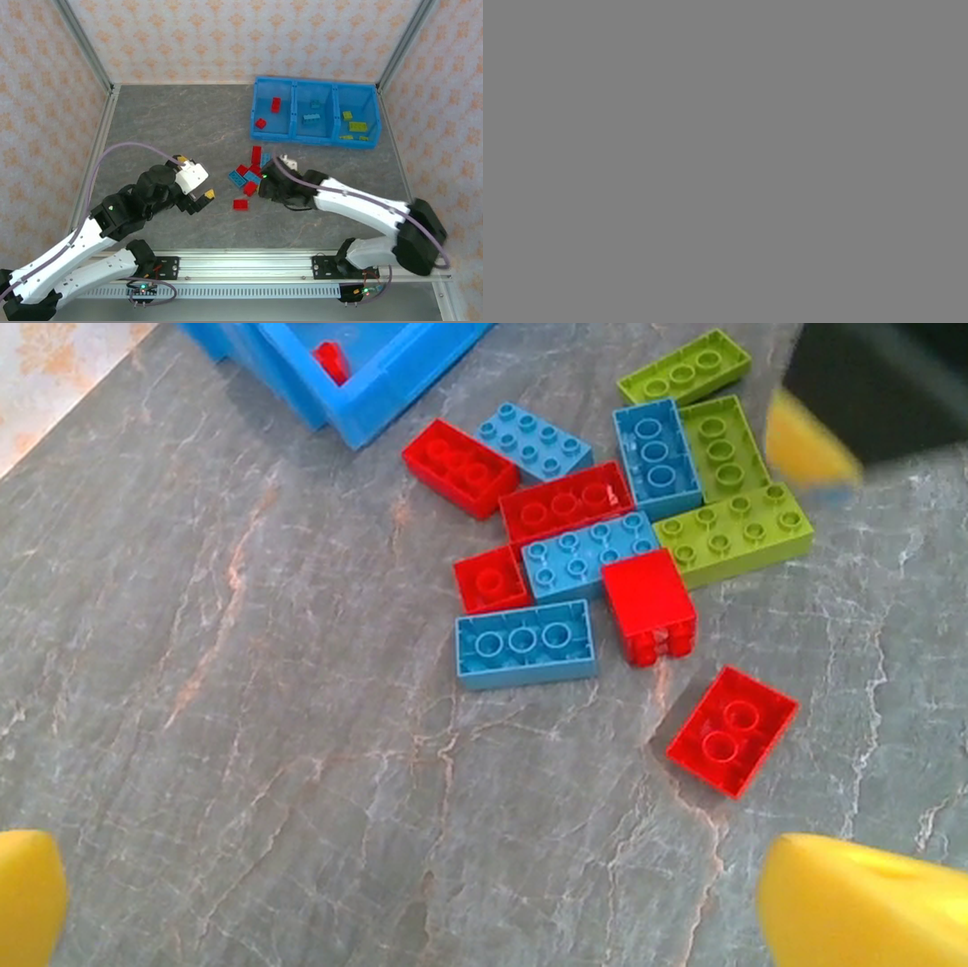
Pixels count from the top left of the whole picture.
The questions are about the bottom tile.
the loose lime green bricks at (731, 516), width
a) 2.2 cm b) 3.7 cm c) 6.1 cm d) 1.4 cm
b

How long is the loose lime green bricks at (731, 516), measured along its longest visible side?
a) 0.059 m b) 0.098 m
a

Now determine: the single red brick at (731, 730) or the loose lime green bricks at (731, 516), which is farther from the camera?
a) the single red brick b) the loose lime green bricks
b

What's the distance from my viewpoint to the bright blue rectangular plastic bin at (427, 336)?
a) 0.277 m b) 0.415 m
b

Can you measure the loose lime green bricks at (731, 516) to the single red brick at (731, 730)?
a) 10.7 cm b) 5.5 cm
a

